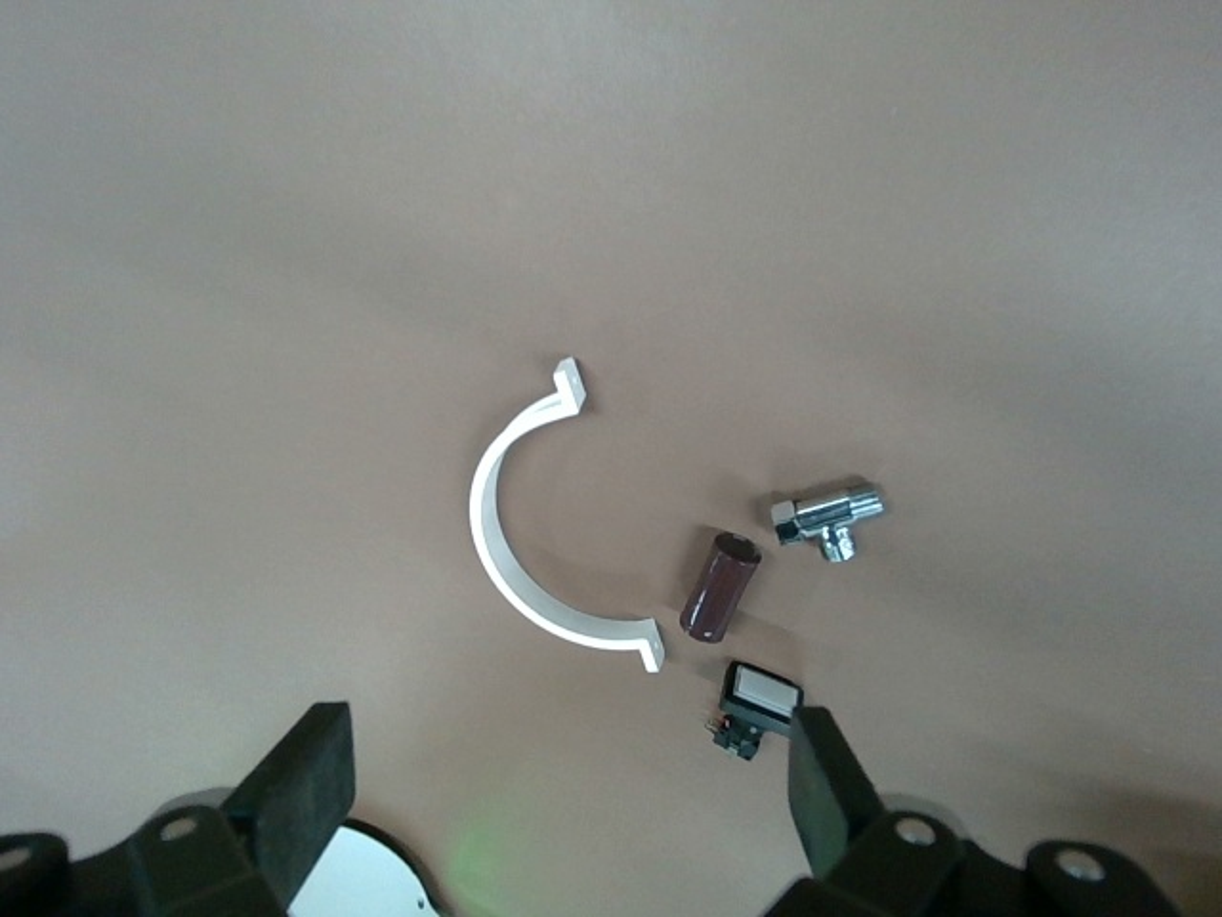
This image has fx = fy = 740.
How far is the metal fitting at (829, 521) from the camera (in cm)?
42.1
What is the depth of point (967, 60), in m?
0.331
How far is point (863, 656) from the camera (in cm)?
45.3
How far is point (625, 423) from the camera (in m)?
0.430
